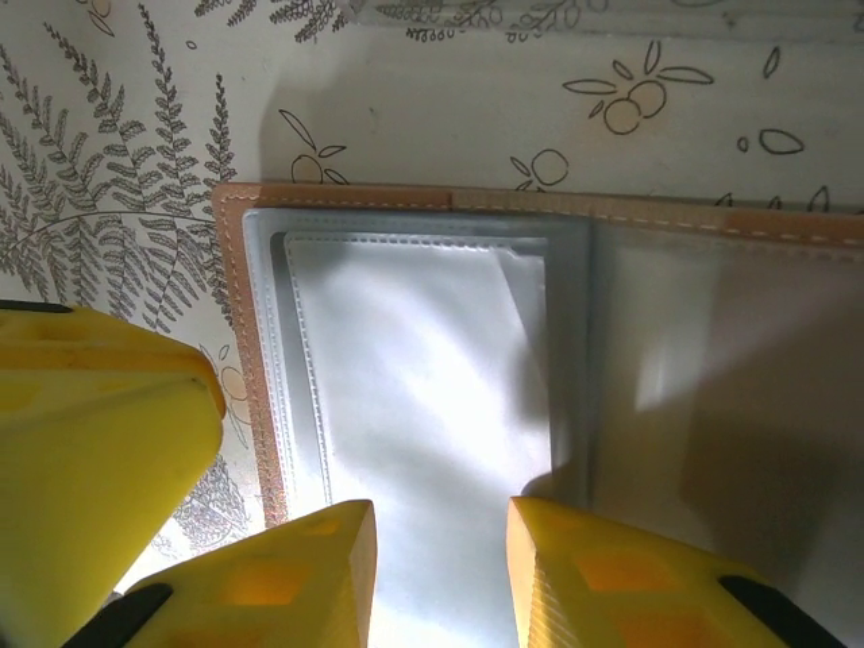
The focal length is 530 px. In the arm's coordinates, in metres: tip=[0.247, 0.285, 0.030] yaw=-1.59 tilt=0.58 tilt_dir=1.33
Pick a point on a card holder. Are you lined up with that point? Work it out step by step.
Card holder: pixel (404, 405)
Spot straight below the gripper: (474, 490)
Error right in the image ≈ -0.014 m
Error up in the image ≈ 0.016 m
Image right, in the arm's axes = (cos(yaw), sin(yaw)) = (cos(-1.59), sin(-1.59)) = (-0.019, -1.000)
Image up, in the arm's axes = (-sin(yaw), cos(yaw)) = (1.000, -0.019)
Move = error right * image right + error up * image up = -0.014 * (-0.019, -1.000) + 0.016 * (1.000, -0.019) = (0.016, 0.014) m
New position = tip + move = (0.247, 0.285) + (0.016, 0.014) = (0.263, 0.299) m
Length of the move = sqrt(0.016^2 + 0.014^2) = 0.021 m
Lined up (within 0.02 m)? 0.021 >= 0.02, so no
